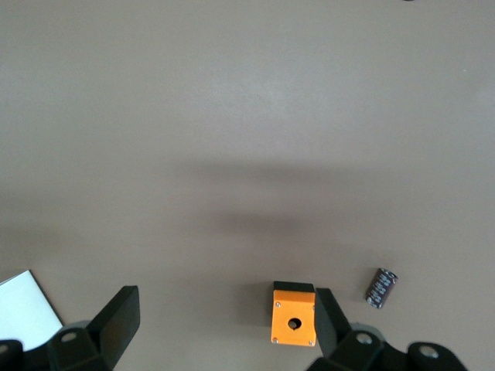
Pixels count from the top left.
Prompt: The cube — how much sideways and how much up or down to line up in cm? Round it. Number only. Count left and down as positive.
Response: [-9, 20]

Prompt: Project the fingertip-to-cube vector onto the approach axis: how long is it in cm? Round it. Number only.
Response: 30

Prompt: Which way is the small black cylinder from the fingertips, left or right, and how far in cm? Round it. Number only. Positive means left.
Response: -23

